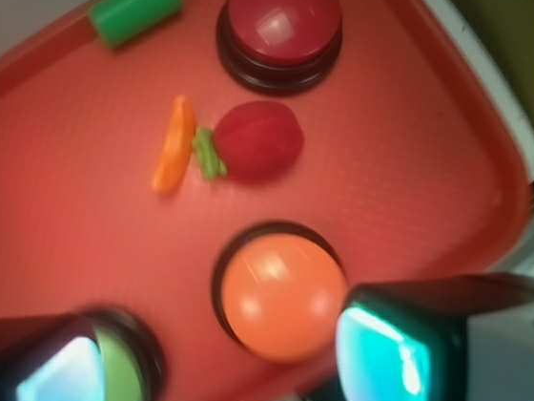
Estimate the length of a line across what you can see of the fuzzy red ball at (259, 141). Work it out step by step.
Actual span ≈ 5.4 cm
Opposite edges: (222, 158), (297, 124)
Apparent span = √((297 − 222)² + (158 − 124)²) = 82 px
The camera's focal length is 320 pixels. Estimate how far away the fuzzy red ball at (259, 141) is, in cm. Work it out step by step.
Distance from the camera = focal length × actual span / apparent span = 320 × 5.4 / 82 = 21.1 cm
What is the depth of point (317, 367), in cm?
20.8
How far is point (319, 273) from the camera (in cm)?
18.6
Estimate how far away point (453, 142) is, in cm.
22.9
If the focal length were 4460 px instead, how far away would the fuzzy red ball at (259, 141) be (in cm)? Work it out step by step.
Distance from the camera = focal length × actual span / apparent span = 4460 × 5.4 / 82 = 293.7 cm
